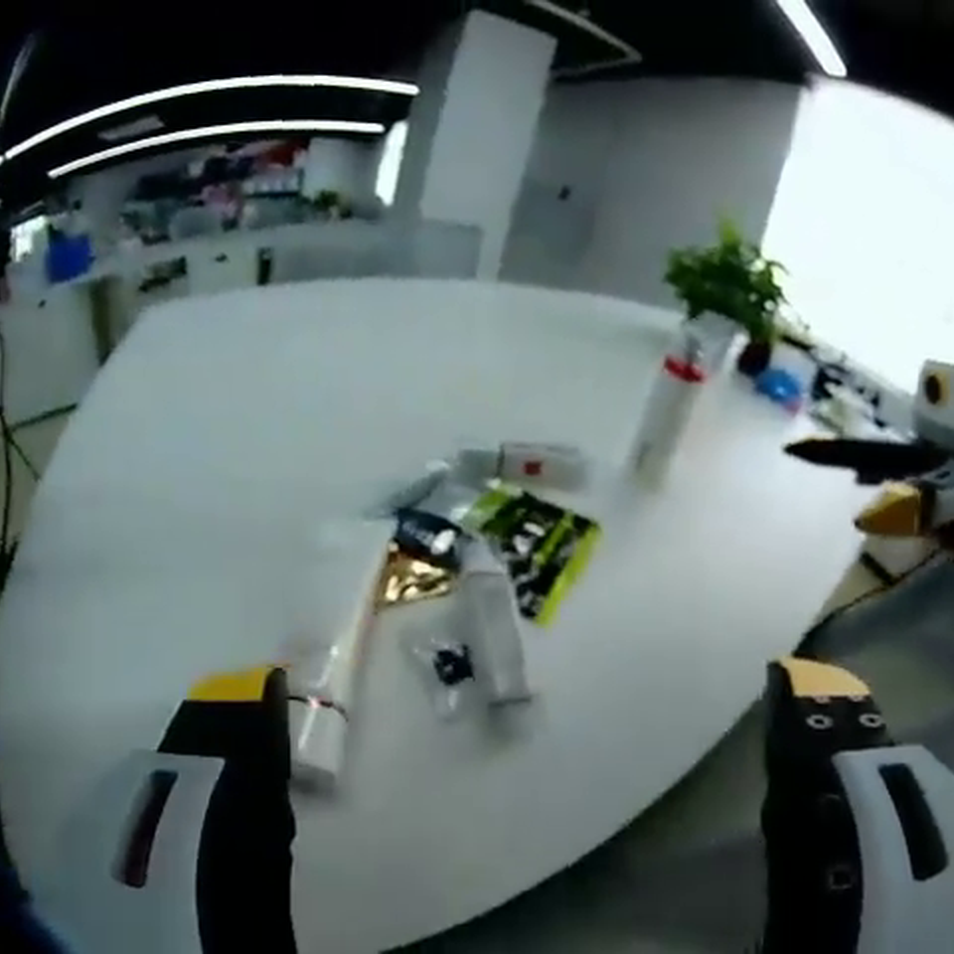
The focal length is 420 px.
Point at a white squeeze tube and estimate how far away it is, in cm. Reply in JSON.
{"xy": [320, 680], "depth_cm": 17.4}
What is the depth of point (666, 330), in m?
1.166
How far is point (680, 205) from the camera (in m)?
2.048
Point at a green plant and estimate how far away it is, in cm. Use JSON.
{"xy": [726, 279], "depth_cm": 86.9}
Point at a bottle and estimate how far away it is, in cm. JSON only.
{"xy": [487, 597], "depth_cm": 23.6}
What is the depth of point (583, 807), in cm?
17.1
